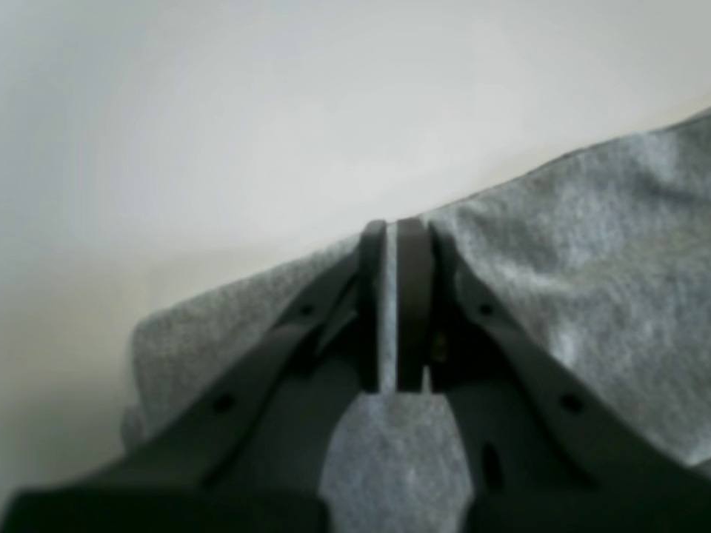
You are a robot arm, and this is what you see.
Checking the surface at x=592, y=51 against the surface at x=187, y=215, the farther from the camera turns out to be the surface at x=187, y=215.
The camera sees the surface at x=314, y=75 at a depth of 147 mm.
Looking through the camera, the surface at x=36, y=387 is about 175 mm away.
